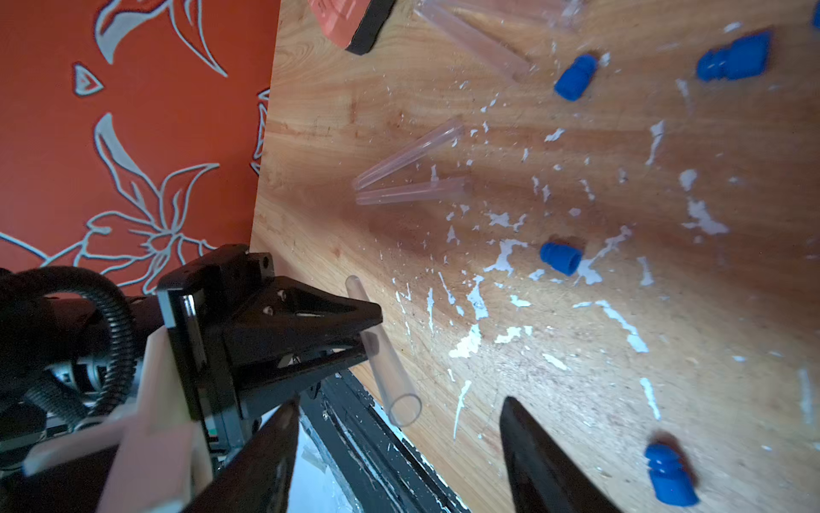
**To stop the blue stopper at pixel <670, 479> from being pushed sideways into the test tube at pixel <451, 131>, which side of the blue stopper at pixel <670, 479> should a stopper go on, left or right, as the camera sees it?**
Left

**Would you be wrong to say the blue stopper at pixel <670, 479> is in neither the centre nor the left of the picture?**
No

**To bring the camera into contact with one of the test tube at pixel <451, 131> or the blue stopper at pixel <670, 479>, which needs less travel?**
The blue stopper

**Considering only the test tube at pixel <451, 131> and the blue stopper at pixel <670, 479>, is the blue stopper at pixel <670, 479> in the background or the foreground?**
The foreground

